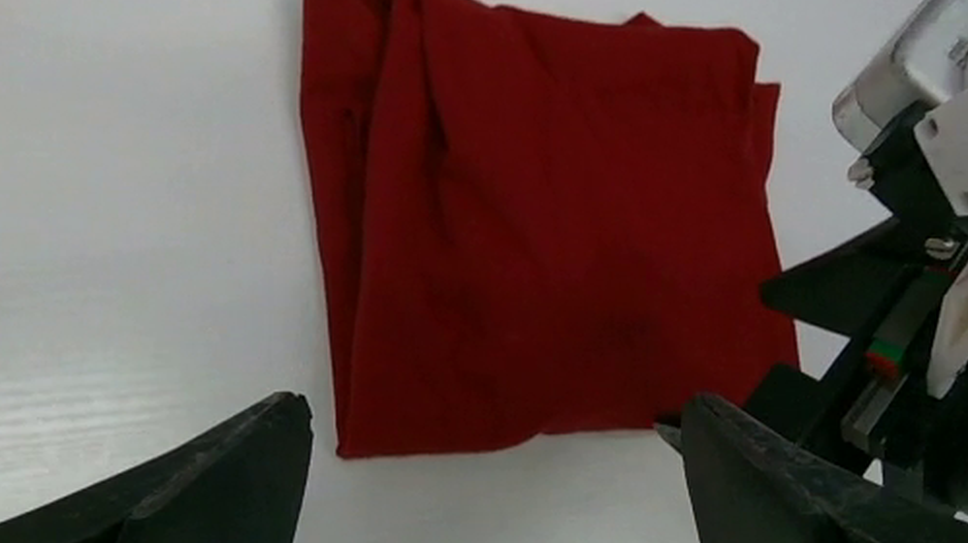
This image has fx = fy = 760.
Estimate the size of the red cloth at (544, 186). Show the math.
Real size ≈ 19.8 cm
Edges: (534, 14), (560, 430)
Size in pixels = √((560 - 534)² + (430 - 14)²) = 417 px
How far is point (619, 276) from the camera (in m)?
0.340
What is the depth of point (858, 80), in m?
0.143
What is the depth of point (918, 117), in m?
0.133
